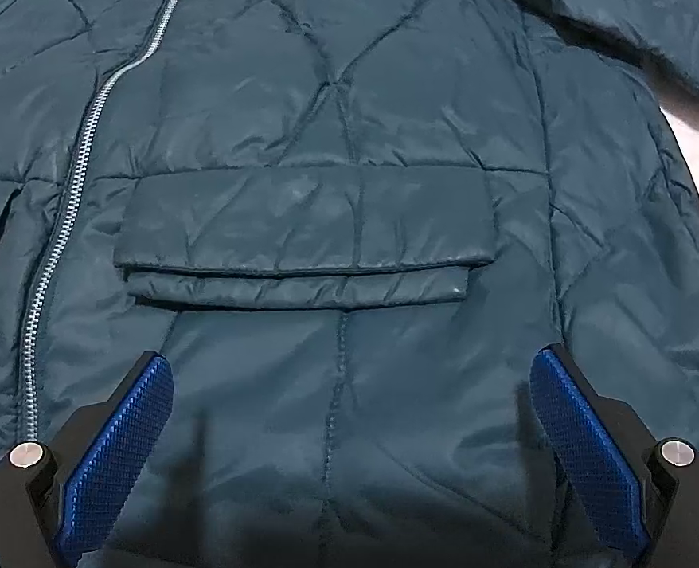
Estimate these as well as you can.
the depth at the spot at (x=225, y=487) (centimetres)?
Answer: 13 cm or so.
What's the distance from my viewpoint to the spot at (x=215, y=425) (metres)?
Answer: Looks like 0.14 m.
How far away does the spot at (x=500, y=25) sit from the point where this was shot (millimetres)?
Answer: Around 210 mm.
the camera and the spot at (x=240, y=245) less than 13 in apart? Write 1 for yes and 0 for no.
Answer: 1
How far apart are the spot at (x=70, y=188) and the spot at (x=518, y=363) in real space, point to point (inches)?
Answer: 7 in
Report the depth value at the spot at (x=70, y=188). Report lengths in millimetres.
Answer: It's roughly 175 mm from the lens.
